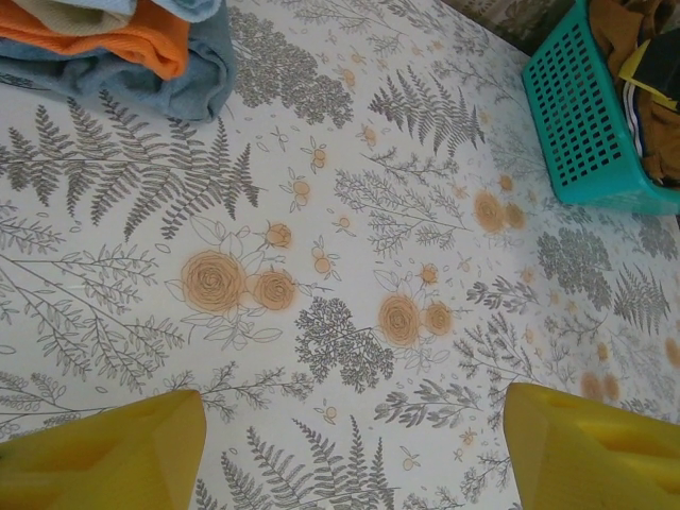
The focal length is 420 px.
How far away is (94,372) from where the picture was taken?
0.704 ft

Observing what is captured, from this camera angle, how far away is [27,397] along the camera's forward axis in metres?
0.198

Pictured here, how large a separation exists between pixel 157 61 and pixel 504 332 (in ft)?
1.143

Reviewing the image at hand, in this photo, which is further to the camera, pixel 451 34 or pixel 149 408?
pixel 451 34

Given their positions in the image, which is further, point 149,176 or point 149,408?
point 149,176

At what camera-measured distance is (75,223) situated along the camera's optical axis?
0.229 meters

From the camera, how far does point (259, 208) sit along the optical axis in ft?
0.955

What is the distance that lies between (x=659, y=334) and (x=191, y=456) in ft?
2.127

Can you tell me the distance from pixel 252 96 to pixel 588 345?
1.409 feet

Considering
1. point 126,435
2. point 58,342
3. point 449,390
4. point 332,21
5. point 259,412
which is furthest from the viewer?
point 332,21

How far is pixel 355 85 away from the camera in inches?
14.77

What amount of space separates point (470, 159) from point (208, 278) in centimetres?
30.2

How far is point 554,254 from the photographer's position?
468 millimetres

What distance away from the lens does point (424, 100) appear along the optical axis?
0.422 meters

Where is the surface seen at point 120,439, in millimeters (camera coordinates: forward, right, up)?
(74, -40, -33)

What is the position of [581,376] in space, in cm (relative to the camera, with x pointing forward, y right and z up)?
(43.2, 25.1, -12.7)

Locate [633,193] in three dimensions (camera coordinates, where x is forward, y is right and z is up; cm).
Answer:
(42.7, 30.3, 6.5)

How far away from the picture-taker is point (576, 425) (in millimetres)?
70

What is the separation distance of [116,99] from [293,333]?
0.616 feet

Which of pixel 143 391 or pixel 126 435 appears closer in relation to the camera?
pixel 126 435

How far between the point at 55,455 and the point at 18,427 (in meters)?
0.173

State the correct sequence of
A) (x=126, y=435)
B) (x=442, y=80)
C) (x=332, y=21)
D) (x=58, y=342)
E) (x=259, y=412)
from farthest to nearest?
(x=442, y=80)
(x=332, y=21)
(x=259, y=412)
(x=58, y=342)
(x=126, y=435)

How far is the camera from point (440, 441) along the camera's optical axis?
0.316m
